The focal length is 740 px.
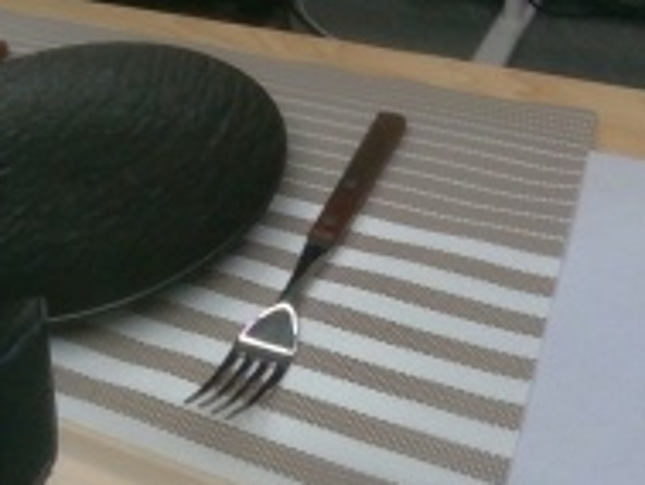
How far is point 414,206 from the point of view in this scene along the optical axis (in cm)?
34.9

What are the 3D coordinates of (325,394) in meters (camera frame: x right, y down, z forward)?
(0.001, 0.057, 0.273)

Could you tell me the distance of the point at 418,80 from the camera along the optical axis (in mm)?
469

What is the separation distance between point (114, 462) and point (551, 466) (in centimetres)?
14.8

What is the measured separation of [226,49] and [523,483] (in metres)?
0.354

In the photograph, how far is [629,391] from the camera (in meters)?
0.271

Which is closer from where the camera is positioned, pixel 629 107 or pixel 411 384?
pixel 411 384

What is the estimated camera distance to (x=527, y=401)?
268 mm

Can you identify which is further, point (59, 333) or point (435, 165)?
point (435, 165)

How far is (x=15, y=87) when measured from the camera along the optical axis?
1.319 ft

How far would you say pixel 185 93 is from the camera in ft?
1.292

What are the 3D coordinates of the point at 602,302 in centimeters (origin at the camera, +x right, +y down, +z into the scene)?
(11.3, 2.5, 30.2)

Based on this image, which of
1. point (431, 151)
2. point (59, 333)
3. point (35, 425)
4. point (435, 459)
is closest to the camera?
point (35, 425)

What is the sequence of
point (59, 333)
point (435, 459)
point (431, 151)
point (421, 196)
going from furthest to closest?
1. point (431, 151)
2. point (421, 196)
3. point (59, 333)
4. point (435, 459)

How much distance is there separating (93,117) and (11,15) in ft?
0.631

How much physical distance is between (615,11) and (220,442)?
1802 mm

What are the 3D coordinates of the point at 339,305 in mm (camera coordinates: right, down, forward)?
(7, 26, 304)

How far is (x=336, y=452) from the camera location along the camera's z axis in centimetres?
25.4

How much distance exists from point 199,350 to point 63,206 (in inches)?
4.26

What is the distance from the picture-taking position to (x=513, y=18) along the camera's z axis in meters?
1.696

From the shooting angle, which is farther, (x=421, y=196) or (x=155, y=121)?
(x=155, y=121)

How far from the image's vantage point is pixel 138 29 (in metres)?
0.521

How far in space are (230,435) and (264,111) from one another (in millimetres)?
173
